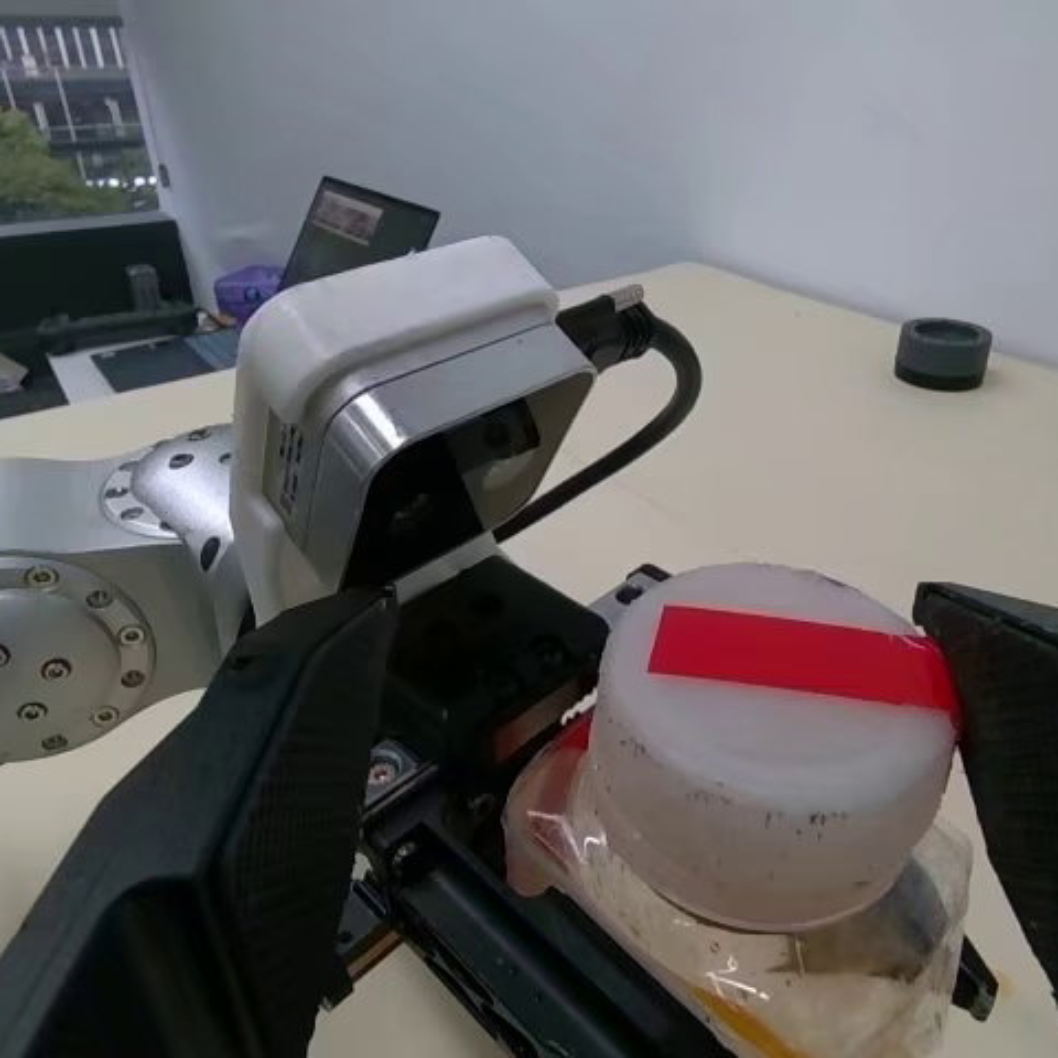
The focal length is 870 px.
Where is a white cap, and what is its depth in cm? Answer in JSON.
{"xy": [772, 810], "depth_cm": 8.4}
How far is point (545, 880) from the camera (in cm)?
13.4
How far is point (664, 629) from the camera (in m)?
0.10
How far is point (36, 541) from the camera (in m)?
0.17
